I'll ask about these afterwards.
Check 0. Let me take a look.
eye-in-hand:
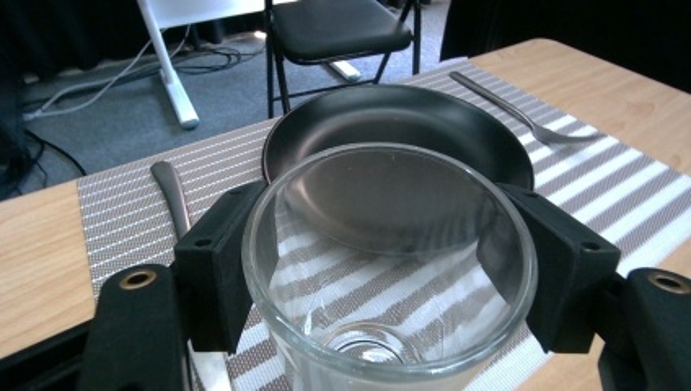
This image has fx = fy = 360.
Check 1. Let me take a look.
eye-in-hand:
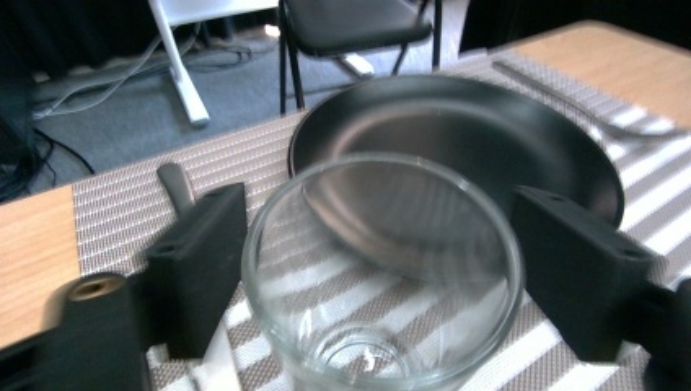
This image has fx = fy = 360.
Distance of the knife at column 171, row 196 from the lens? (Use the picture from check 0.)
Maybe 27.5 centimeters.
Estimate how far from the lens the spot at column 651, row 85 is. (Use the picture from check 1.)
It's roughly 35.4 centimeters from the lens.
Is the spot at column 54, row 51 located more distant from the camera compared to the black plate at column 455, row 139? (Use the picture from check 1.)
Yep.
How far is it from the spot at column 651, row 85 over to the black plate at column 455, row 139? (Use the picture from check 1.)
My estimate is 24.5 centimeters.
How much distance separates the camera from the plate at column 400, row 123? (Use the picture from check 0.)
That's 33.7 centimeters.
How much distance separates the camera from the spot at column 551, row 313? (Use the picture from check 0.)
Somewhere near 7.8 centimeters.
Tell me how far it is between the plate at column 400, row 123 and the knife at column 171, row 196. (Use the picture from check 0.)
I'd say 20.9 centimeters.
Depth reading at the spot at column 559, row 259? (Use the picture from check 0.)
7.6 centimeters or so.
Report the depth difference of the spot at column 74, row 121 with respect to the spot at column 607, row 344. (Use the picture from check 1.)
by 131.7 centimeters
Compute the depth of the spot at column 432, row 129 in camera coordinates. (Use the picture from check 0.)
About 33.0 centimeters from the camera.
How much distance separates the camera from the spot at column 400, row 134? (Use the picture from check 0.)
Approximately 33.0 centimeters.
